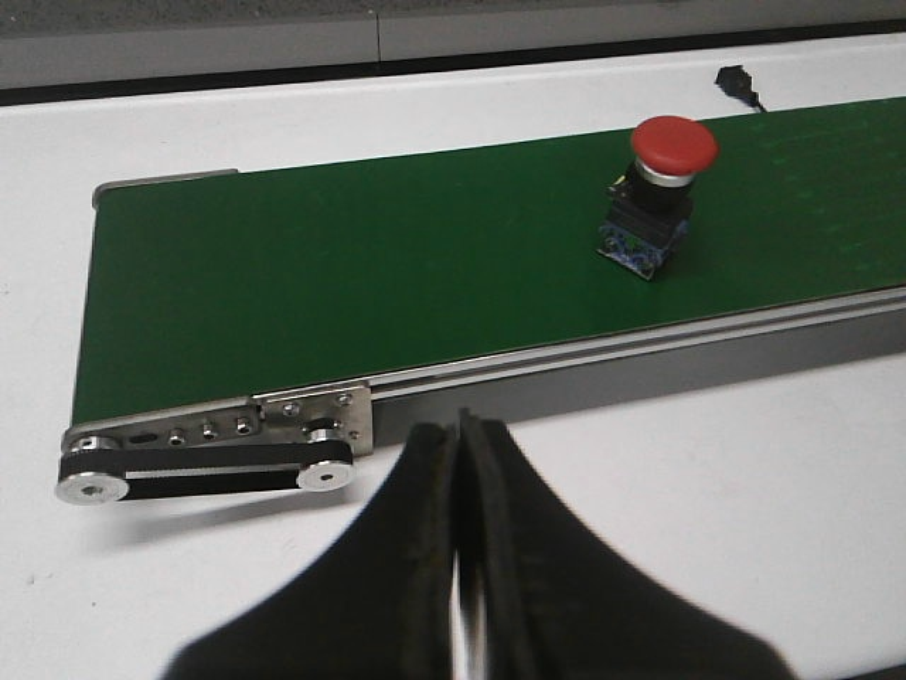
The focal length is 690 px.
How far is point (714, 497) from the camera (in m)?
0.364
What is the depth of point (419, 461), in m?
0.105
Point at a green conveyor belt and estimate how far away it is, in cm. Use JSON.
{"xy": [256, 282], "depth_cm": 35.3}
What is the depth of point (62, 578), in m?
0.327
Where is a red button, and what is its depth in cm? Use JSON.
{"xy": [674, 145], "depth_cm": 30.8}
